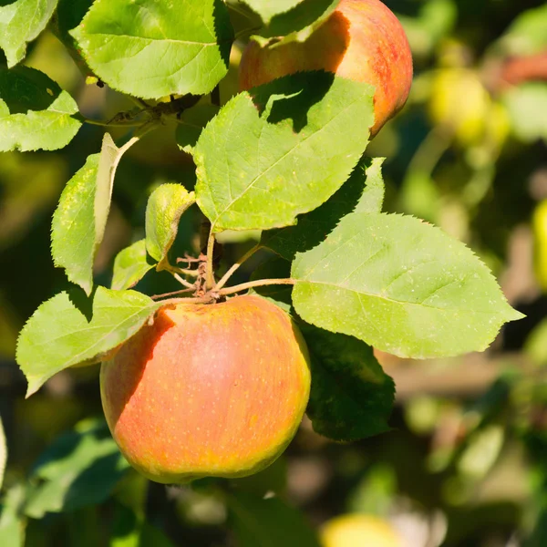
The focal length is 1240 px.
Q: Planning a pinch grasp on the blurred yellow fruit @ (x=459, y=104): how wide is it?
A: 2.3 inches
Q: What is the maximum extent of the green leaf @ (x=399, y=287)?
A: 3.3 inches
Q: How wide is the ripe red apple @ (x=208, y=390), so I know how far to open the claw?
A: 3.0 inches
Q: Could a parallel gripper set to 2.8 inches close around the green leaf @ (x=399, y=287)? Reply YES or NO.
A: YES
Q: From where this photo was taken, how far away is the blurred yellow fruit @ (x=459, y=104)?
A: 35.6 inches
